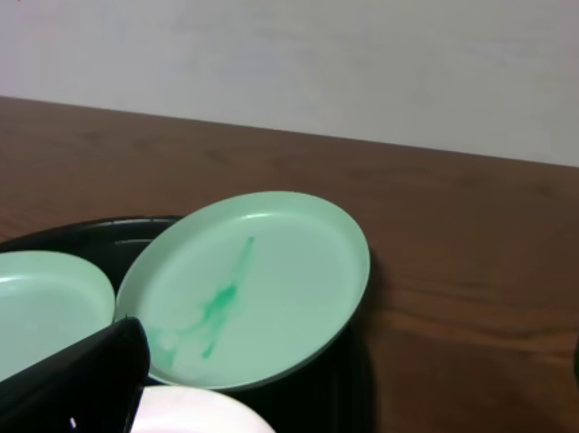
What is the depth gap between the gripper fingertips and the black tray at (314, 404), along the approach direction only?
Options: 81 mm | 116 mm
116 mm
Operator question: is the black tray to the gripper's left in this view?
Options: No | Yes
Yes
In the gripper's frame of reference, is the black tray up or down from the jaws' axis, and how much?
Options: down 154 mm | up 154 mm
down 154 mm
